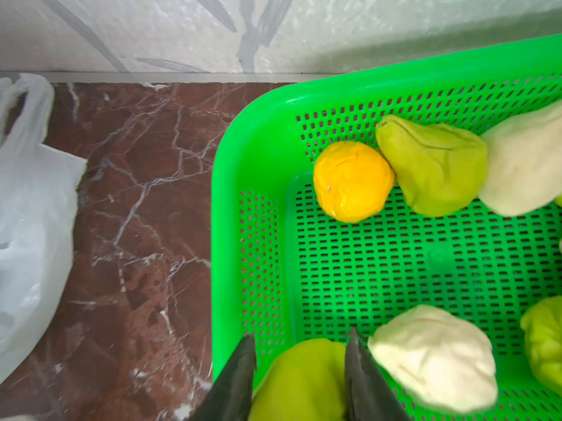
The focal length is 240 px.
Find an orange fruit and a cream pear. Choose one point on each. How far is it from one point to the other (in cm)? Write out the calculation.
Orange fruit: at (352, 181), depth ≈ 19.2 cm
Cream pear: at (433, 356), depth ≈ 16.5 cm
Offset in the image plane ≈ 12.8 cm
Depth offset = 19.2 - 16.5 = 2.7 cm
Total distance = sqrt(offset in the image plane^2 + depth offset^2) = sqrt(12.8^2 + 2.7^2) = 13.1 cm
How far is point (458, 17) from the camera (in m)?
0.225
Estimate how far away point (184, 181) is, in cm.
29.9
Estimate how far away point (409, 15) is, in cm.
22.9
